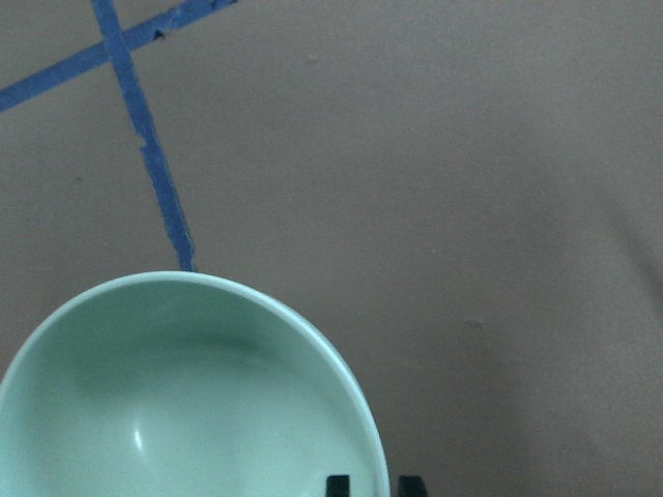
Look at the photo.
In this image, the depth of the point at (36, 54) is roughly 22.3 centimeters.
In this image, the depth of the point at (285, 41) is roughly 19.9 centimeters.
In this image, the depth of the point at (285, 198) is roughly 20.0 centimeters.
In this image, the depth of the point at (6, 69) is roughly 22.4 centimeters.
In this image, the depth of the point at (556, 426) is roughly 18.7 centimeters.
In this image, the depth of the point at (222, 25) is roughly 20.4 centimeters.
